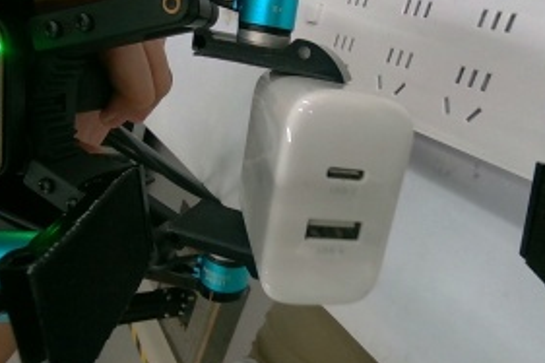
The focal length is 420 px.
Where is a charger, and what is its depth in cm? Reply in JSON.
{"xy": [328, 140], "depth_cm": 6.7}
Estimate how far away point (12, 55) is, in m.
0.091
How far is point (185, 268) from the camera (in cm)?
11.8
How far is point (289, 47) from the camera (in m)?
0.085
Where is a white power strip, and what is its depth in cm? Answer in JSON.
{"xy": [528, 45], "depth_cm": 16.5}
